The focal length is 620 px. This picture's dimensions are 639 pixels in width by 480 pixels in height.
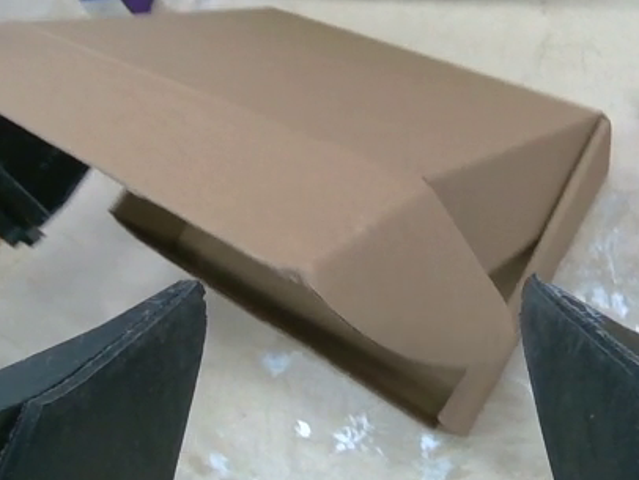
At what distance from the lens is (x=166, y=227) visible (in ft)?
1.499

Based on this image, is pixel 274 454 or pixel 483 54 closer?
pixel 274 454

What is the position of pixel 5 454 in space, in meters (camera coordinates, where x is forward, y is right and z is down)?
(0.071, -0.035, 0.024)

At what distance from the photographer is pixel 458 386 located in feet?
1.025

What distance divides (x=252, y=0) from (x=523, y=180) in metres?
0.369

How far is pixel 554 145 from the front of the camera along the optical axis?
0.904 ft

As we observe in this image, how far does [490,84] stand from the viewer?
33.4 centimetres

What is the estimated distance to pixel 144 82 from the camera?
0.251 metres

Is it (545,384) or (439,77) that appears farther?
(439,77)

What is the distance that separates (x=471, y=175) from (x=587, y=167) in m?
0.113

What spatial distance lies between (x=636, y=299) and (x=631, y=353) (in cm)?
27.0

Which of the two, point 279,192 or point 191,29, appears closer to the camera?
point 279,192

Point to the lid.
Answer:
(243, 114)

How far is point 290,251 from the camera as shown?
0.162 metres

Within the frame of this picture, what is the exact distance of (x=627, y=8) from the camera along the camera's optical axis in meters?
0.400

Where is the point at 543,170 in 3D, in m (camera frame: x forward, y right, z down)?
(0.277, 0.103, -0.032)

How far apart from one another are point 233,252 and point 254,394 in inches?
3.97

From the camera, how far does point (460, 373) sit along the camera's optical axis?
1.146ft
